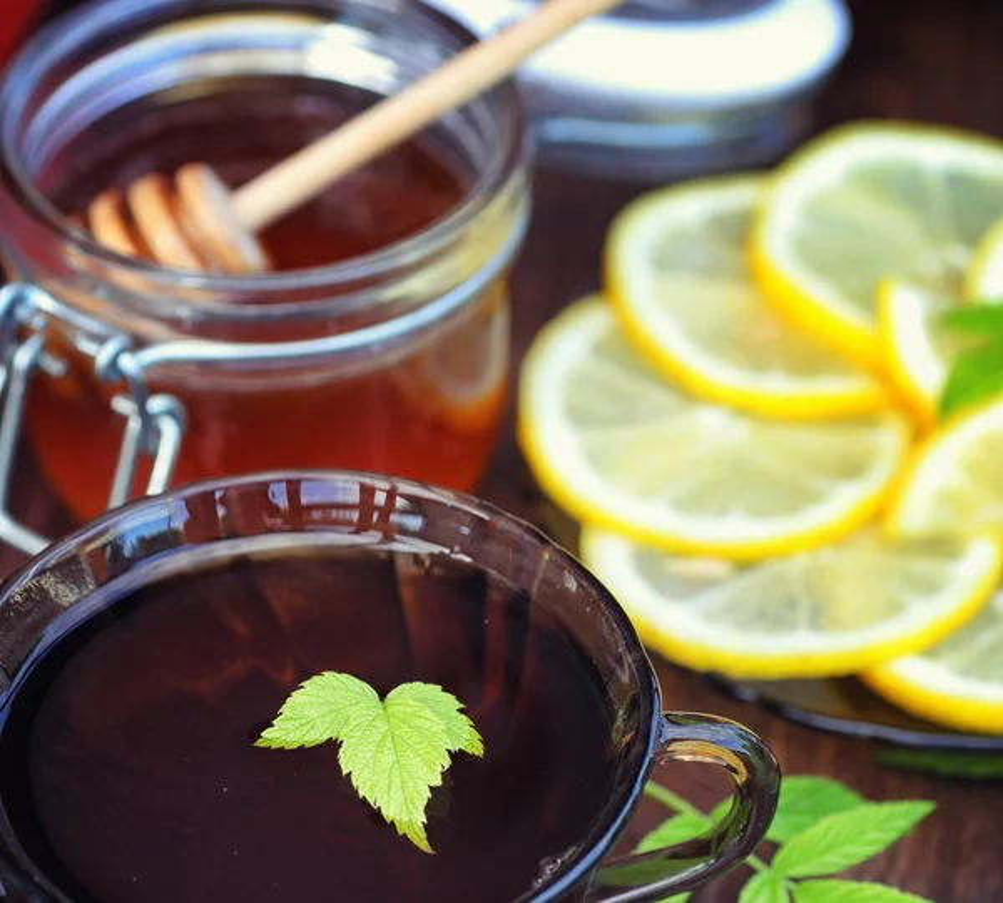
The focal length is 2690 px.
1. I'm curious how long the lemon flesh at (689,452) is. I need it in cm. No need to be exact.
It measures roughly 6cm.
2. which is deeper the lemon slice at (798,601) or the green leaf sprig at (380,741)
I think the lemon slice.
3. What distance is the lemon flesh at (689,452) from the camera at (cm)? No need to be exact.
Roughly 41cm.
